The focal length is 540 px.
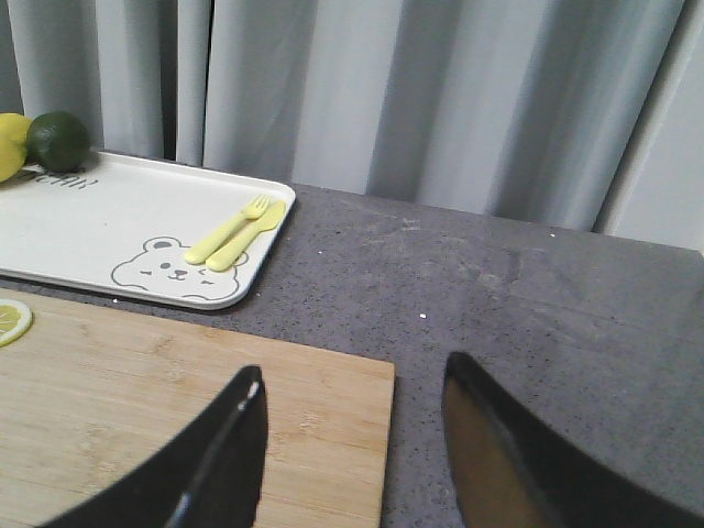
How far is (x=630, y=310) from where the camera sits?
21.93 inches

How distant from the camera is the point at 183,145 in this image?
2.395 feet

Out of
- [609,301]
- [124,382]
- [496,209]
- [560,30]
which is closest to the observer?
[124,382]

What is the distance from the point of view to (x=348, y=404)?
0.374 meters

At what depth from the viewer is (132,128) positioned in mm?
721

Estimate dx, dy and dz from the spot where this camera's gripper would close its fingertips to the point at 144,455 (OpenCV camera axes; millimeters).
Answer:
(-123, 89, 205)

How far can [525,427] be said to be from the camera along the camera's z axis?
0.270 ft

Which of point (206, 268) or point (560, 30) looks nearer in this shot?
point (206, 268)

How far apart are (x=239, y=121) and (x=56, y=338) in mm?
397

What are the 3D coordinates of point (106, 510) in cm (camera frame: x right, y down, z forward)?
(-2.9, 3.1, 6.6)

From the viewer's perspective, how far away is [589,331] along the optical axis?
0.516 meters

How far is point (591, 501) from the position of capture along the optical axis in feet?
0.208

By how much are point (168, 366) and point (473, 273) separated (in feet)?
1.090

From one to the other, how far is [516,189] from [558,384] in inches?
13.53

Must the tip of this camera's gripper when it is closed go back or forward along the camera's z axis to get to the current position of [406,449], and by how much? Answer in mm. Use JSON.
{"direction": "forward", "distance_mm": 251}

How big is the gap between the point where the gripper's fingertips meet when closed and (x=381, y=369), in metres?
0.298

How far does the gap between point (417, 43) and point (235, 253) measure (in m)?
0.333

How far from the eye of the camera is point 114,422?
33.9cm

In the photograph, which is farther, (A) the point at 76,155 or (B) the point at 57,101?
(B) the point at 57,101

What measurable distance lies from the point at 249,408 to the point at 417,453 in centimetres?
30.0

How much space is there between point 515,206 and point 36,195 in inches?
23.00

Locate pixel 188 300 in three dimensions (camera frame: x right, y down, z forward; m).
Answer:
(-0.135, 0.042, 0.460)

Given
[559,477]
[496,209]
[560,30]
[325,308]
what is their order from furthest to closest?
[496,209] > [560,30] > [325,308] > [559,477]

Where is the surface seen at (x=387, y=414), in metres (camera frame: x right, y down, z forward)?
(0.027, 0.111, 0.371)

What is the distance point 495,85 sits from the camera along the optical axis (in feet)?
2.147

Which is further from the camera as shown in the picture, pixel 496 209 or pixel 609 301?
pixel 496 209

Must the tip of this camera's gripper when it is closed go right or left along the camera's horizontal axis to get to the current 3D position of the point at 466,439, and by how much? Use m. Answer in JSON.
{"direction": "right", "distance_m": 0.018}
